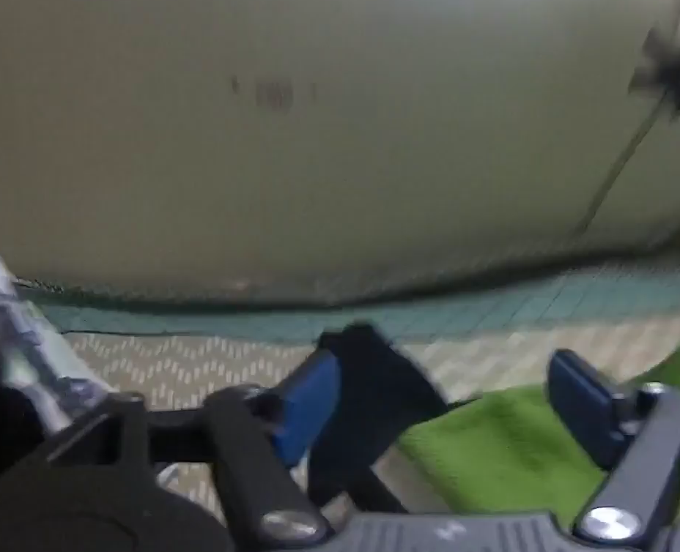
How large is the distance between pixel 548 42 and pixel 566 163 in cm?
15.9

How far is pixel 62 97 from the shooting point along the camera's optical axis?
1.631ft

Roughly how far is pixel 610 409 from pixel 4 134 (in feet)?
2.007

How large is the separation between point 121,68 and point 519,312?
56.7 centimetres

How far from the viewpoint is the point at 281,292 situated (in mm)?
647

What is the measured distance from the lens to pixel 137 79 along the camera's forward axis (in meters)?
0.506

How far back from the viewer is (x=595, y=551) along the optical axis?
0.171 feet

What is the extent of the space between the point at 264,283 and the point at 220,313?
9.3cm

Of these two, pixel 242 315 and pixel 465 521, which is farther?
pixel 242 315

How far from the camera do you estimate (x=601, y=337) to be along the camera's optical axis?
2.067 feet

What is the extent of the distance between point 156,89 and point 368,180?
254 millimetres

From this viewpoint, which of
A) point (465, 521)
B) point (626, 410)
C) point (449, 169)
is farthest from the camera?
point (449, 169)

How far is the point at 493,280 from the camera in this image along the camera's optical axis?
723mm

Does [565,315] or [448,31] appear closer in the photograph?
[448,31]

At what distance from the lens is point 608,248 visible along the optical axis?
27.93 inches

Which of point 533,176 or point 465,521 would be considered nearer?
point 465,521

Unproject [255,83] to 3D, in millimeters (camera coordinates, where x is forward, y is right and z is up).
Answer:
(531, -92, 195)

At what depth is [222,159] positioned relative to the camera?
563mm

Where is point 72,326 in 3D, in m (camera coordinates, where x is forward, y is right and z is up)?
(0.633, -0.344, -0.068)

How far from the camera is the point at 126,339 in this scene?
63.6 centimetres

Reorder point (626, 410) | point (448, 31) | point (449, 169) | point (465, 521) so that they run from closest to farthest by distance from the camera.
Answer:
1. point (465, 521)
2. point (626, 410)
3. point (448, 31)
4. point (449, 169)

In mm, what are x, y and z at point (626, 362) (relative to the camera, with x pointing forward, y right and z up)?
(584, 339, -111)

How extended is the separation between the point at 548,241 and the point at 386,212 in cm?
23.1
